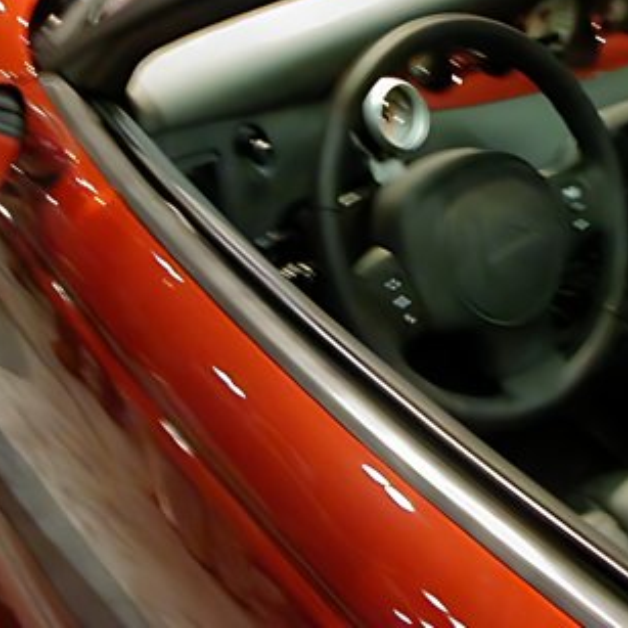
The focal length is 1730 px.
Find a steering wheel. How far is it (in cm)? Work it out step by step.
Position in the image: (471, 236)
Edges: (410, 23), (524, 416)
Apparent span = sqrt((524 - 410)**2 + (416 - 23)**2) = 409 px
True span ~ 39.0 cm
Distance = focal length * true span / apparent span = 1730 * 39.0 / 409 = 165.0 cm
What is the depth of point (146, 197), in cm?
153.7
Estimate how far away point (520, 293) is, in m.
1.662
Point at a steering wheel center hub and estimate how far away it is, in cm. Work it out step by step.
Position in the image: (479, 234)
Edges: (399, 178), (557, 289)
Apparent span = sqrt((557 - 399)**2 + (289 - 178)**2) = 193 px
True span ~ 18.3 cm
Distance = focal length * true span / apparent span = 1730 * 18.3 / 193 = 164.0 cm
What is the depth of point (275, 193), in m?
1.725
